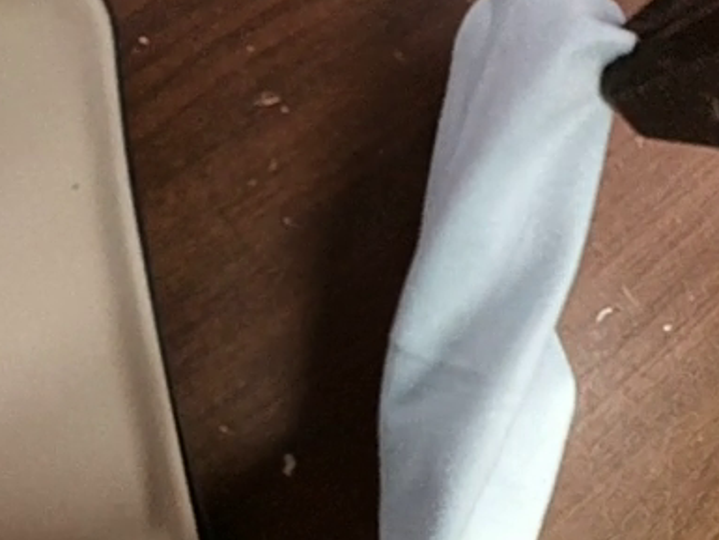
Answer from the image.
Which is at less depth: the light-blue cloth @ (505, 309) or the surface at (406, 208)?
The closer one is the light-blue cloth @ (505, 309).
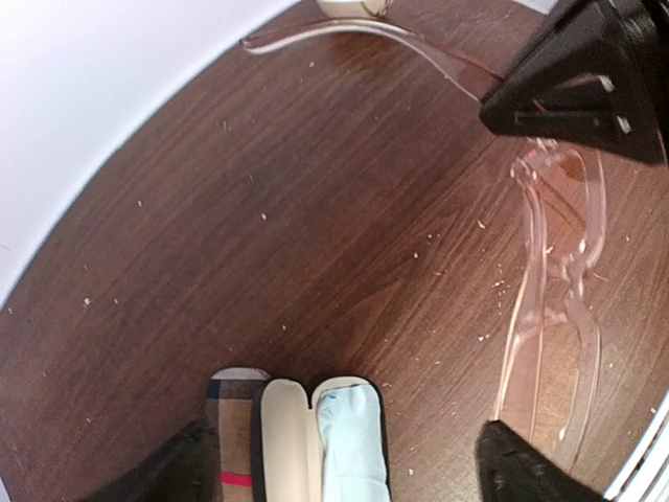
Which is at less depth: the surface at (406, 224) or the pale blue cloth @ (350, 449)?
The closer one is the pale blue cloth @ (350, 449).
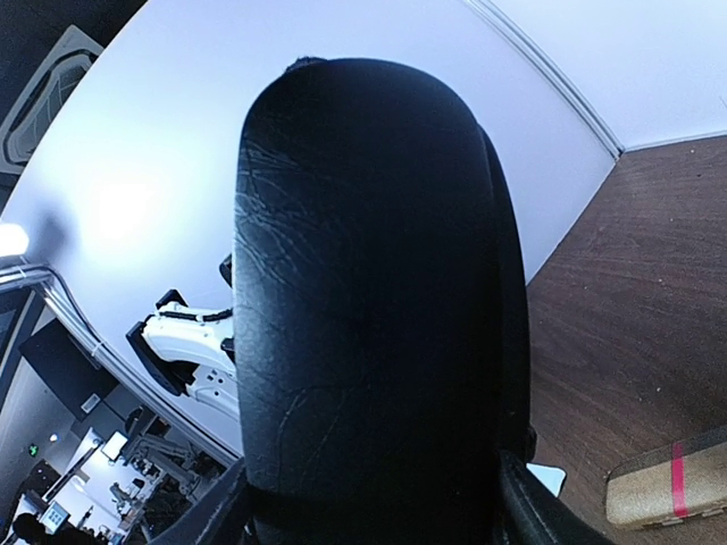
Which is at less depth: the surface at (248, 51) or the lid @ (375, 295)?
The closer one is the lid @ (375, 295).
